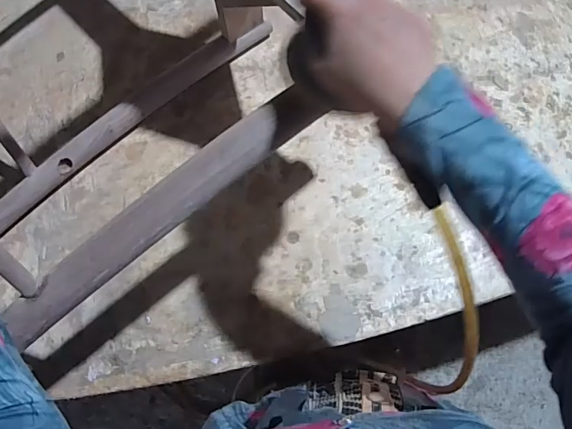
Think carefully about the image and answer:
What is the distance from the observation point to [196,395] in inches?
48.94

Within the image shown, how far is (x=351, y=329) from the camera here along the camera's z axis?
1.953ft

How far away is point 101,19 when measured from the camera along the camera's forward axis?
2.403 ft

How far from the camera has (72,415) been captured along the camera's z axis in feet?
4.125

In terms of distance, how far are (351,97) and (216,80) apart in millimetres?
442

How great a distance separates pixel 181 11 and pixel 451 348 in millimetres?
1156

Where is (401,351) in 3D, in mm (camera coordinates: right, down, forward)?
(316, 374, 1237)

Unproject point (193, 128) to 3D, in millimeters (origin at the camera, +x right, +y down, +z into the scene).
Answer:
(-136, -127, 686)

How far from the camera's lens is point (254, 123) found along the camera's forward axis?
0.403 meters

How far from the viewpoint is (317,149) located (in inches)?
26.14

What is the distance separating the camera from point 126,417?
1228 millimetres

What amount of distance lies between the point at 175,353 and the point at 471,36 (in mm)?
676

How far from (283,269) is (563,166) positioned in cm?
46.1

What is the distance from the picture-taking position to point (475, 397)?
1234 mm

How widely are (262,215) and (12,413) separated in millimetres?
420

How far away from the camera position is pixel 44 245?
2.044 ft

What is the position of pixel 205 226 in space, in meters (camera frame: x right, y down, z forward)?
(-0.108, 0.016, 0.639)
